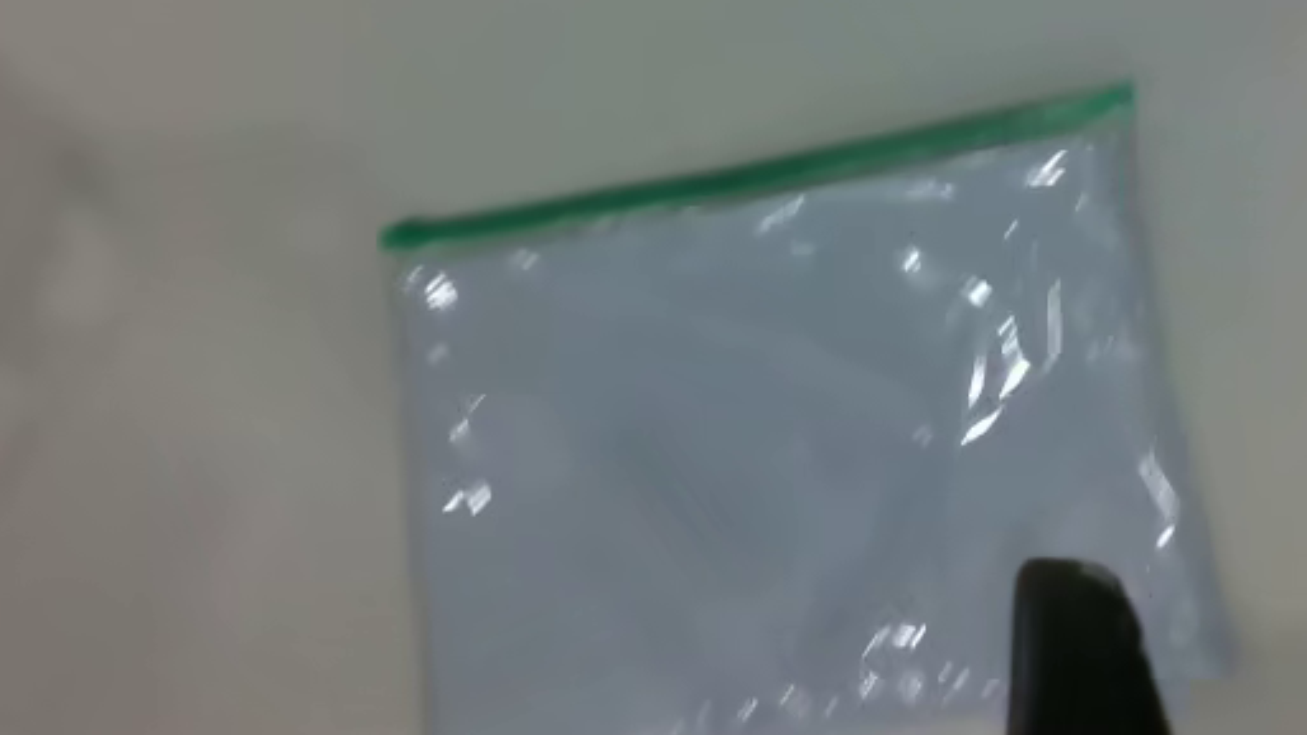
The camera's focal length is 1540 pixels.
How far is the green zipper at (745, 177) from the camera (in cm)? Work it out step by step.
True size ≈ 31.9 cm
Opposite edges: (382, 246), (1132, 104)
Size in the image = sqrt((1132 - 382)^2 + (246 - 104)^2) = 763 px
Depth = focal length * true size / size in the image = 1540 * 31.9 / 763 = 64.4 cm
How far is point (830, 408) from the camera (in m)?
0.61
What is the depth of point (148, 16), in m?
0.71
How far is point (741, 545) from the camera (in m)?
0.61
